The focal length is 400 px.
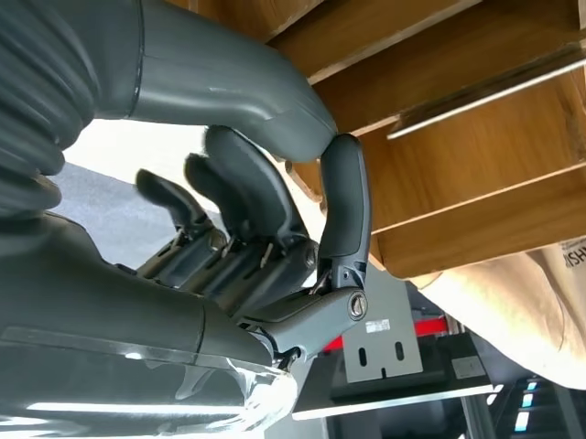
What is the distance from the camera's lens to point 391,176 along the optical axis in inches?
6.81

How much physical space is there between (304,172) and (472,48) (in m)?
0.072

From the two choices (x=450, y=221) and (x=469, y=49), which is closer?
(x=469, y=49)

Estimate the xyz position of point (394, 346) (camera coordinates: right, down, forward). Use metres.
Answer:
(0.265, 0.331, 1.004)

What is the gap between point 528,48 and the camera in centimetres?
10.7

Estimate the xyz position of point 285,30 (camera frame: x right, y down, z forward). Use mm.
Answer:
(-2, -61, 129)

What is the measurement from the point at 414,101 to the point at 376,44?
0.023 m

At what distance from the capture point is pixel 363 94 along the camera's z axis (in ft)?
0.434

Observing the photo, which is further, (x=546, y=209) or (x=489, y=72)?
(x=546, y=209)

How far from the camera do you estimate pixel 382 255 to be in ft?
0.647

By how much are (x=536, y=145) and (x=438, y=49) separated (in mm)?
57

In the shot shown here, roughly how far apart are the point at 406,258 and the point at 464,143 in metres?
0.062

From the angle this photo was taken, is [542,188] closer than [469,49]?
No

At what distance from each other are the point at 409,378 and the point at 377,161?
926 millimetres

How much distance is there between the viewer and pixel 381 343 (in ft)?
3.342

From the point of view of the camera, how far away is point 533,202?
0.535ft

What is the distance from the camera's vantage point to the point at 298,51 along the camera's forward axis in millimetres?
125

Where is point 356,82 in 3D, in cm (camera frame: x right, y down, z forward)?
(2.2, -4.7, 13.5)

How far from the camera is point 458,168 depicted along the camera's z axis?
0.157 meters

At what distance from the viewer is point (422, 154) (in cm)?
16.7

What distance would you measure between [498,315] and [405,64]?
0.459 m
